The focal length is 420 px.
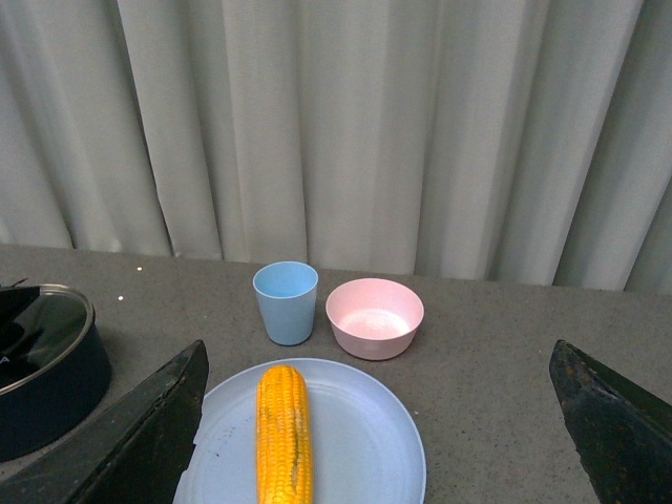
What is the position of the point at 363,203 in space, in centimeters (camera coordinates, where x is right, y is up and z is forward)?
(3.9, 7.8, 60.7)

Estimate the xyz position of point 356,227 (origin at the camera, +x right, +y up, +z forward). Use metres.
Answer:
(0.030, 0.045, 0.631)

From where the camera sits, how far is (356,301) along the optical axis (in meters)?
0.56

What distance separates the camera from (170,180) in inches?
24.05

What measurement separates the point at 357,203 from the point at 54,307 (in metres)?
0.40

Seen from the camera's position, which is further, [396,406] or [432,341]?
[432,341]

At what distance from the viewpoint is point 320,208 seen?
632 millimetres

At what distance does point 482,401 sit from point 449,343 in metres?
0.09

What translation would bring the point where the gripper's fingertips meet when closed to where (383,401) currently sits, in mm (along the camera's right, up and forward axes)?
(39, -121, 314)

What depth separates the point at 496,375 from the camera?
0.48m

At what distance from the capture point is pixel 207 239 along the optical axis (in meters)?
0.68

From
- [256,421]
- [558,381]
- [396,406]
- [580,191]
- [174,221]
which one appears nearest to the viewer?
[558,381]

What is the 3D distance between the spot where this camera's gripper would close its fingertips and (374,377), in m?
0.39

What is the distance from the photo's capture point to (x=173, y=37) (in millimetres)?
516

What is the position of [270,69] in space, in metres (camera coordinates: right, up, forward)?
(-0.082, 0.232, 0.516)

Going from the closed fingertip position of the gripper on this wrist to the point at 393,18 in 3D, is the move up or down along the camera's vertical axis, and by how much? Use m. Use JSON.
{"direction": "up", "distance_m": 0.298}

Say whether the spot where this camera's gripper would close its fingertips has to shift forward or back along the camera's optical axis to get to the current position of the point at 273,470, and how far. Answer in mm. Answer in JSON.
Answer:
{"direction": "forward", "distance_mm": 222}

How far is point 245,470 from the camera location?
14.52 inches

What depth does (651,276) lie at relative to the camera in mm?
625

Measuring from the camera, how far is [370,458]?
14.99 inches

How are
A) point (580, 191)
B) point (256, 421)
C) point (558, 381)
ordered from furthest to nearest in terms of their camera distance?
point (580, 191), point (256, 421), point (558, 381)

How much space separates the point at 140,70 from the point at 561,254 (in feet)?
2.08

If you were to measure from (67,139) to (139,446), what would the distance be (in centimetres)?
68.3

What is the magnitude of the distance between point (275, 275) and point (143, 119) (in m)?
0.28

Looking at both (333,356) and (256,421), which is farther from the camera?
(333,356)

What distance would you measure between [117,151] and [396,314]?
0.46 meters

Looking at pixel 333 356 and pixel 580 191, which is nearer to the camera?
pixel 333 356
